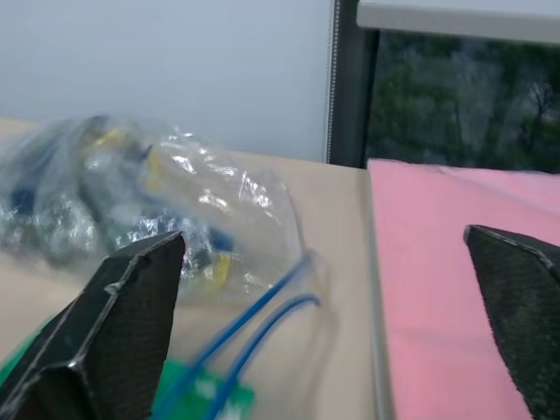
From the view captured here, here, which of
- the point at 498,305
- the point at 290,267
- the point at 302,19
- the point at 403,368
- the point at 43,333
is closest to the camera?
the point at 43,333

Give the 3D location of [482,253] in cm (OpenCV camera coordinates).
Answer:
(4.8, 1.0, 9.3)

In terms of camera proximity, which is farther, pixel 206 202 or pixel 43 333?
pixel 206 202

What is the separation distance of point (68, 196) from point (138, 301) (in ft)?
0.922

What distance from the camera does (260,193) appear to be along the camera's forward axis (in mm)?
367

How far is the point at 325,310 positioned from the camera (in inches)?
11.55

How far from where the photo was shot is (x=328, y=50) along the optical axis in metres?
0.576

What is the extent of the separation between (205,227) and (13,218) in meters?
0.147

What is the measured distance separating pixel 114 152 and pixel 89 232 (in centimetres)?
9.3

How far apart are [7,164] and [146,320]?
33.9 cm

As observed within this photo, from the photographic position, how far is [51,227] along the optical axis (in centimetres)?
30.0

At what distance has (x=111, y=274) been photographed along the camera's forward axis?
0.236 ft

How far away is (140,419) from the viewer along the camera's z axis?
73mm

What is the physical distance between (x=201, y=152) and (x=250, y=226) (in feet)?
0.348

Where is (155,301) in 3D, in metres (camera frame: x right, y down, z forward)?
(-0.025, 0.019, 0.082)

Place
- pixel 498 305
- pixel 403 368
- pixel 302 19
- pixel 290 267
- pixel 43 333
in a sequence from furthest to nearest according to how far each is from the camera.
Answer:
pixel 302 19
pixel 290 267
pixel 403 368
pixel 498 305
pixel 43 333

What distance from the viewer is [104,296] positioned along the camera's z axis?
0.067 metres

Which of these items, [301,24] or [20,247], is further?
[301,24]

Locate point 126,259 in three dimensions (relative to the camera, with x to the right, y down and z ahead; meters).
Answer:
(-0.029, 0.009, 0.076)

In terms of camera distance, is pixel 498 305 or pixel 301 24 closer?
pixel 498 305

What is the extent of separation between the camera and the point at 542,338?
0.234 feet

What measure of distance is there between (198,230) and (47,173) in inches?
5.83

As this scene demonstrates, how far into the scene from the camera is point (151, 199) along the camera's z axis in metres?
0.319
